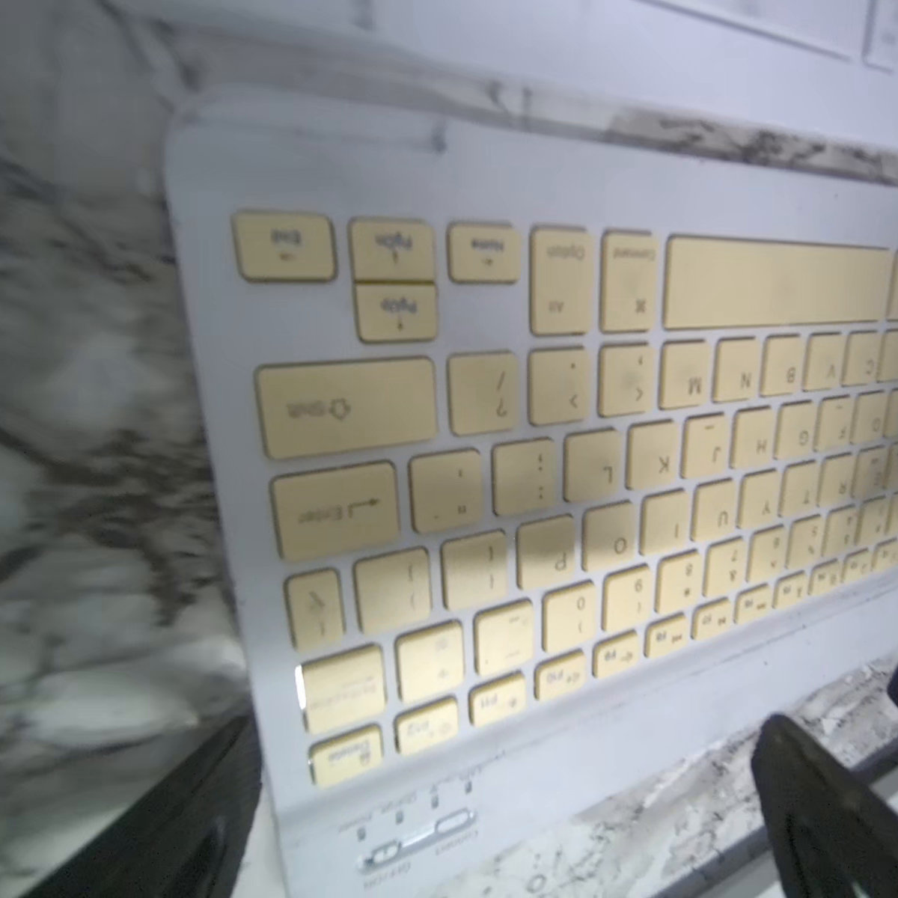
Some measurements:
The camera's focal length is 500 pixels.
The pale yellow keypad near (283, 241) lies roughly 90 mm from the fingertips.
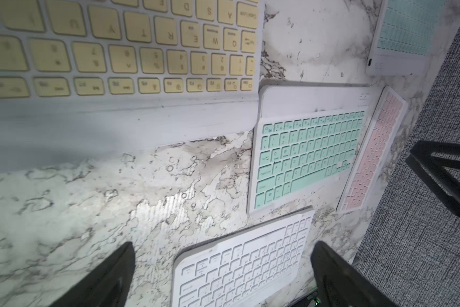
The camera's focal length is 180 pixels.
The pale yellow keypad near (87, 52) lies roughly 127 mm from the fingertips.
